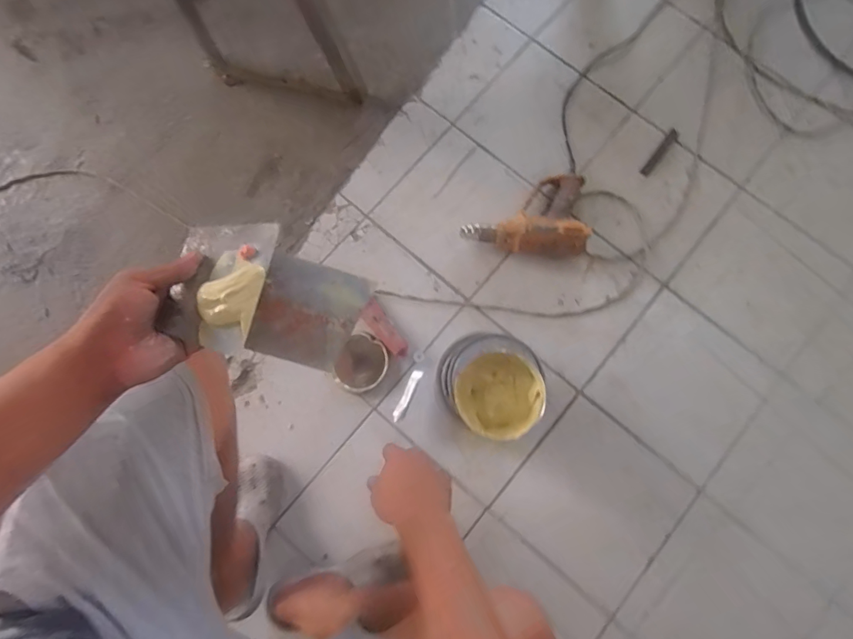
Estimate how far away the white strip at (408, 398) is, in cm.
89.0
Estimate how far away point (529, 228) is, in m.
0.949
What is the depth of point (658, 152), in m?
1.056
